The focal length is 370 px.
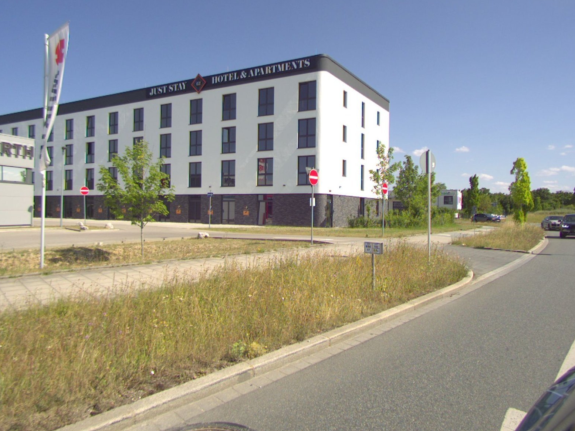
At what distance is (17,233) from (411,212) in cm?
2757

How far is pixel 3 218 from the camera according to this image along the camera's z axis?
25.6 metres

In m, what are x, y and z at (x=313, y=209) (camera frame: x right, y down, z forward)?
(2.18, -0.49, 32.04)

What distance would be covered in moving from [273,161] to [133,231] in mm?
14003

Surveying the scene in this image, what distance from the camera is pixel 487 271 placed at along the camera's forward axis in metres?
9.38

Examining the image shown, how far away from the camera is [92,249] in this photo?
596 inches

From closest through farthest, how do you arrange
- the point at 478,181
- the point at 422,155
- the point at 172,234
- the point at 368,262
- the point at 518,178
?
1. the point at 368,262
2. the point at 422,155
3. the point at 172,234
4. the point at 518,178
5. the point at 478,181

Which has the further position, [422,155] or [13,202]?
[13,202]

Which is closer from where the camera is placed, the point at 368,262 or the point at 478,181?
the point at 368,262

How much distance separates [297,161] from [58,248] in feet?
70.7

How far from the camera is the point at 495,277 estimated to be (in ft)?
28.3

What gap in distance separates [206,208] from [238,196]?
13.2 feet

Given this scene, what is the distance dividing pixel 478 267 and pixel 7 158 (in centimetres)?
3049

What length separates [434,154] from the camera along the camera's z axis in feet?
33.6

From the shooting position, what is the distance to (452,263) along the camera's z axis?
8.53m

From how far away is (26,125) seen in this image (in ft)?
161

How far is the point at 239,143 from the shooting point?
35.0 m

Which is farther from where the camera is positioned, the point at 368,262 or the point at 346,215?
the point at 346,215

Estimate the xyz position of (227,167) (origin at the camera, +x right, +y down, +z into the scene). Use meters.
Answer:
(-5.98, -4.62, 36.09)

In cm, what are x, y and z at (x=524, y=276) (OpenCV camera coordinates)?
(542, 135, 884)

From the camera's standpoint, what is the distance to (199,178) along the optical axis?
37625mm

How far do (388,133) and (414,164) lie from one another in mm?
9953

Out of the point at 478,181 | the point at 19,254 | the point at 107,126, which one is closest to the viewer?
the point at 19,254
